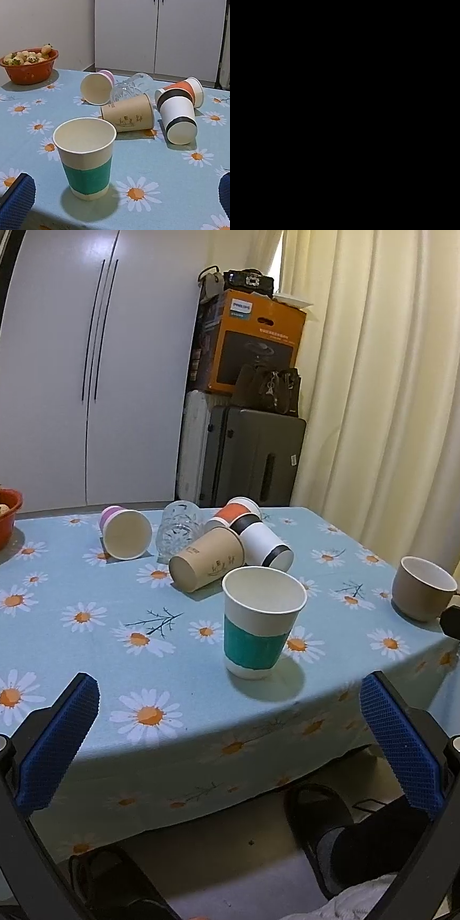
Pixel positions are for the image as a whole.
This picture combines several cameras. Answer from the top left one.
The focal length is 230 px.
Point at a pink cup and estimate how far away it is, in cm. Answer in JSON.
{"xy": [95, 88], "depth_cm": 51.3}
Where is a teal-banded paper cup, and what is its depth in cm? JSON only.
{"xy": [86, 159], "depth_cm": 24.3}
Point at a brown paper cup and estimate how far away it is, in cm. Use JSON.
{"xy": [128, 114], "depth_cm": 39.9}
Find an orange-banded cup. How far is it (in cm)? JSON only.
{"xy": [190, 87], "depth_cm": 47.8}
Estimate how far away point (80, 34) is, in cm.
162.3
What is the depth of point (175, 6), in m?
1.52
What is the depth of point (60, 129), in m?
0.28
